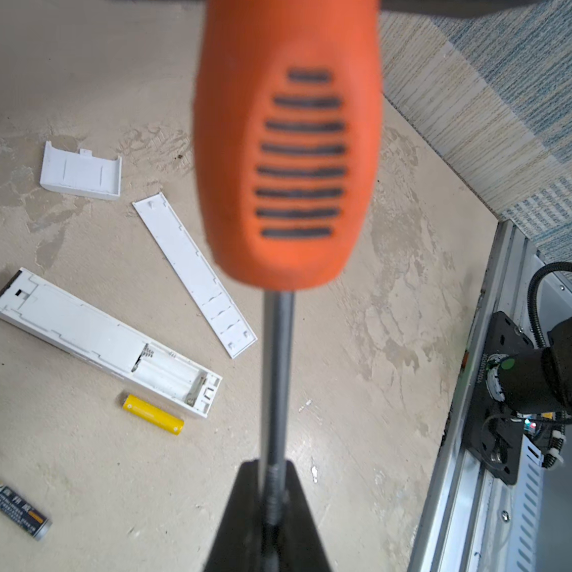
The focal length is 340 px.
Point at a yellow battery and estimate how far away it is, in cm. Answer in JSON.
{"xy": [135, 406], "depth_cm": 23.0}
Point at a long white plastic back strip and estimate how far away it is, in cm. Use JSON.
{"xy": [209, 294], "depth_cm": 29.2}
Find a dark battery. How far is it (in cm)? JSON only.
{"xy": [20, 512], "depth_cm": 18.9}
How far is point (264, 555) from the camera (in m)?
0.07
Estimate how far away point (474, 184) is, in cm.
57.9
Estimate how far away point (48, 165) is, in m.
0.27
